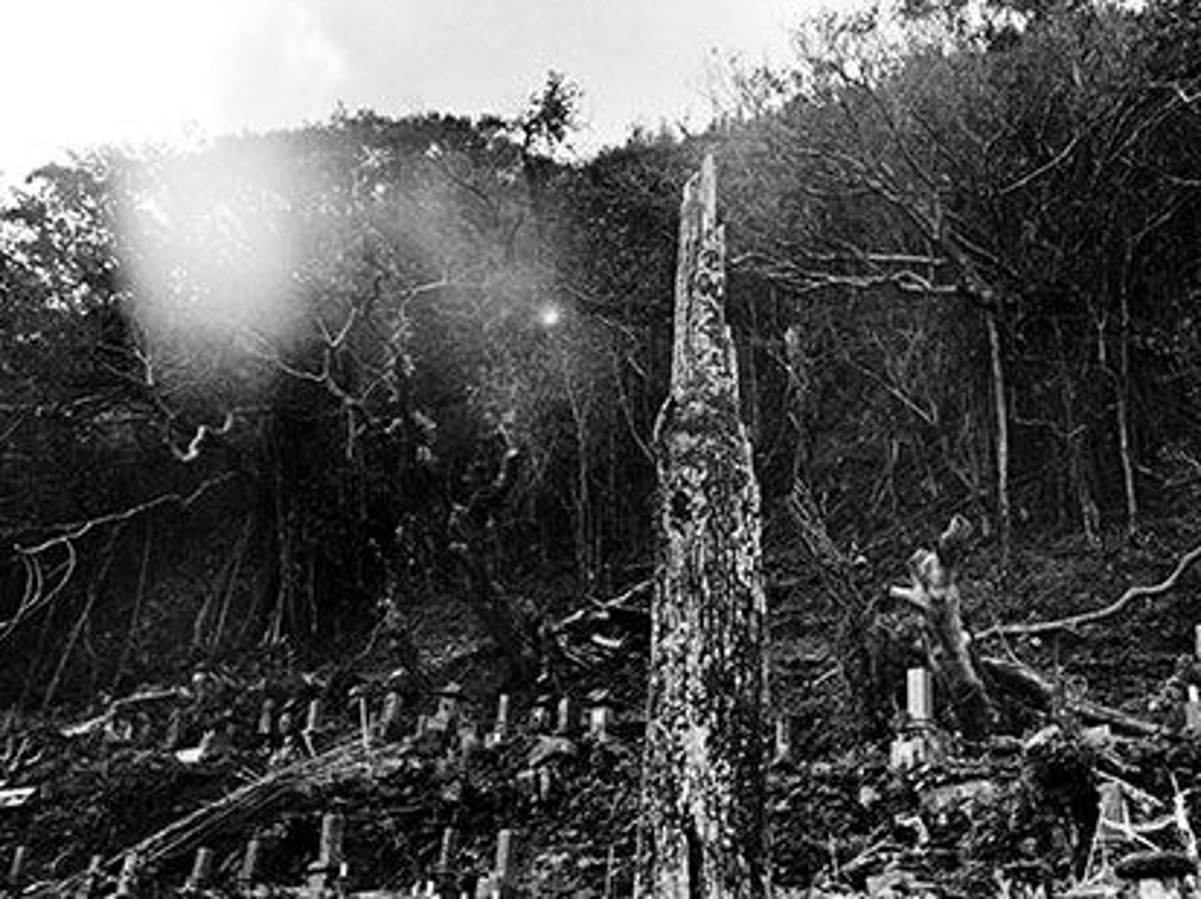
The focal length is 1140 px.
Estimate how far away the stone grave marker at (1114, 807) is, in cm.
667.2
